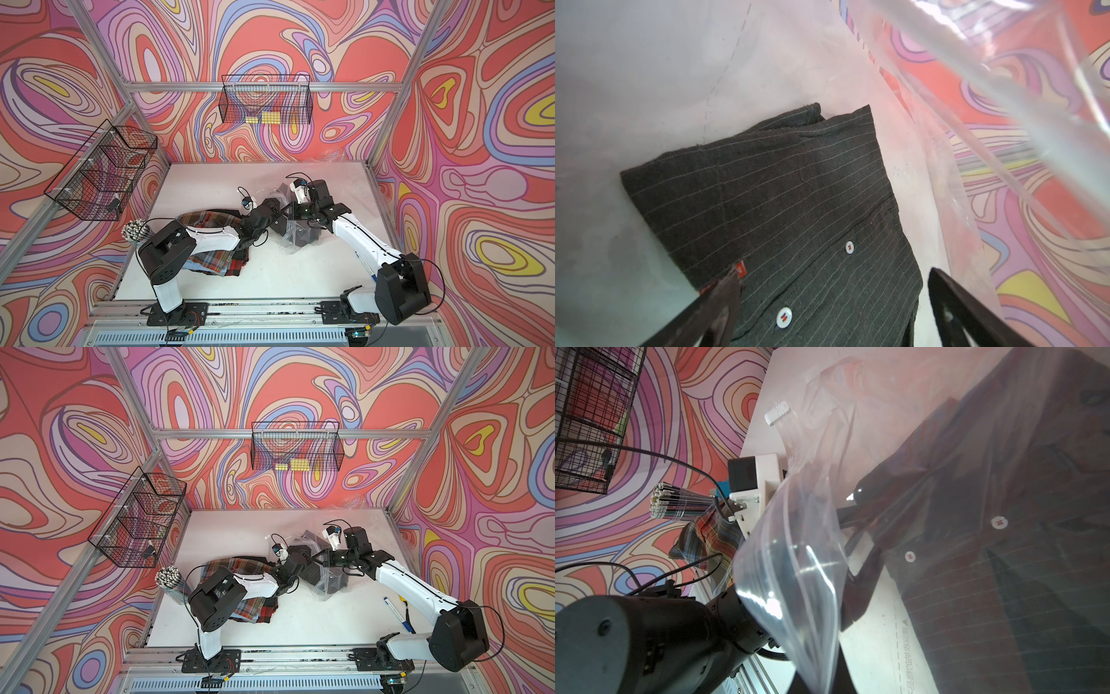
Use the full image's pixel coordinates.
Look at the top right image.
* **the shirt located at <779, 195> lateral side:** Left
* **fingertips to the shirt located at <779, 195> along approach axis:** 6.7 cm
